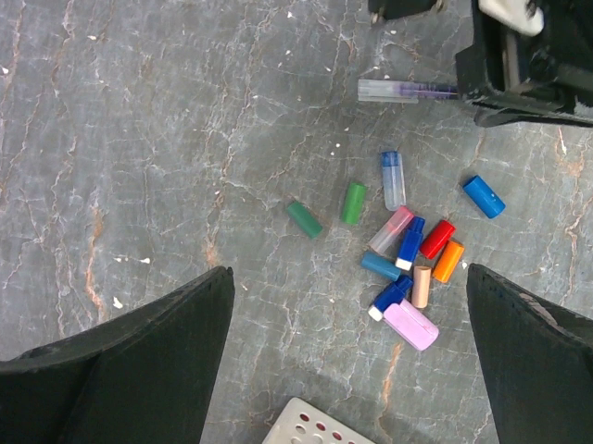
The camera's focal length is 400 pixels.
Tell me which way, left or right, the TCP should go for the green cap @ <299, 213>. Tell me briefly. -> Left!
The translucent cap @ <400, 219> is on the left or the right of the end effector? Tell me briefly. -> Right, I think.
how much further forward from the fingertips to the translucent cap @ <400, 219>
A rough figure will do. Tell me briefly. -> 0.11 meters along the approach axis.
Compute the distance along the gripper's forward axis from the finger tips to the green cap @ <299, 213>. A rough figure will do. Tell me briefly. -> About 0.12 meters, forward only.
